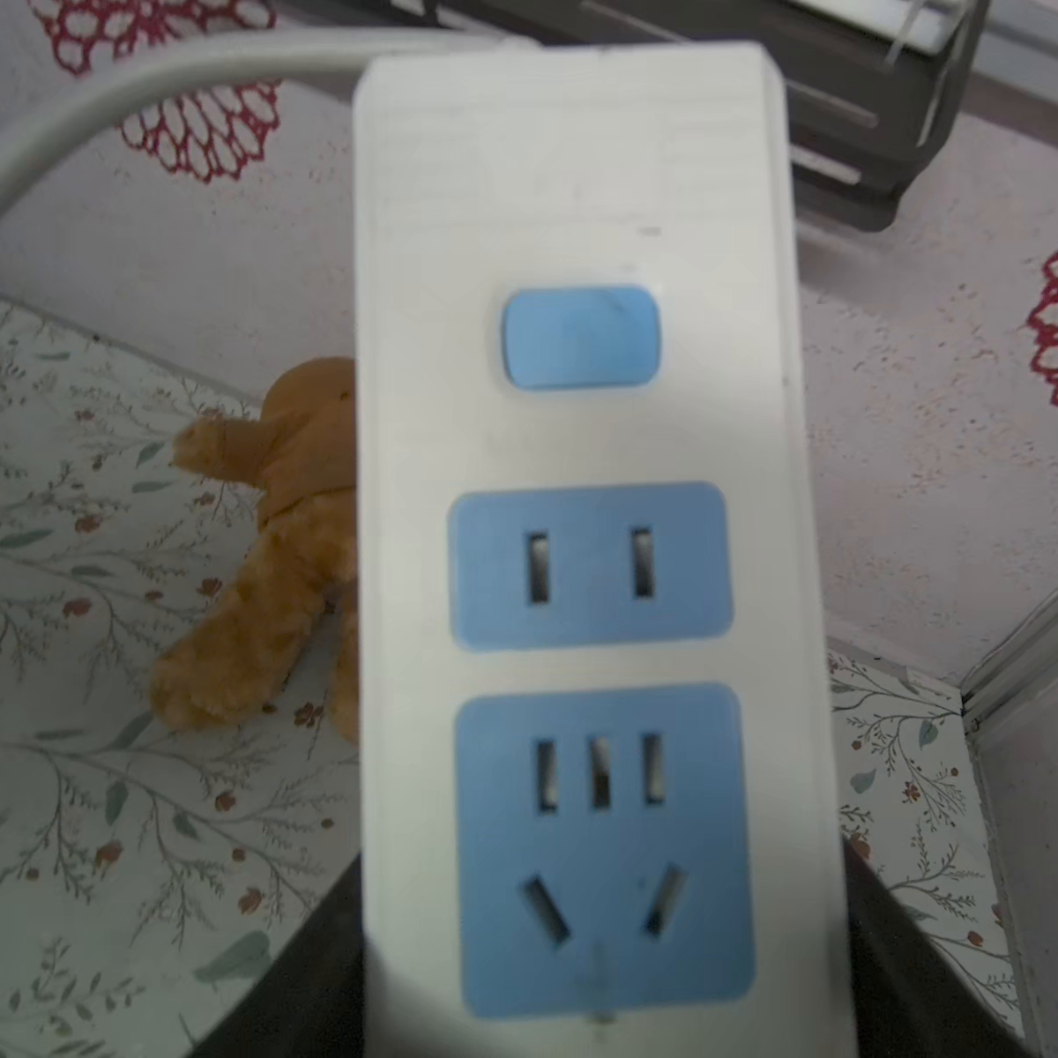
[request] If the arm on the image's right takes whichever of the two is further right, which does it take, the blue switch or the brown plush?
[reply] the blue switch
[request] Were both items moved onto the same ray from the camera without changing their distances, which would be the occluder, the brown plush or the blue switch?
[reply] the blue switch
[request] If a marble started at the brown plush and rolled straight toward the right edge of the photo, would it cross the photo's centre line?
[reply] yes
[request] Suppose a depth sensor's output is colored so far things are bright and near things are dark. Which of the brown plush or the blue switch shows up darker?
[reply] the blue switch
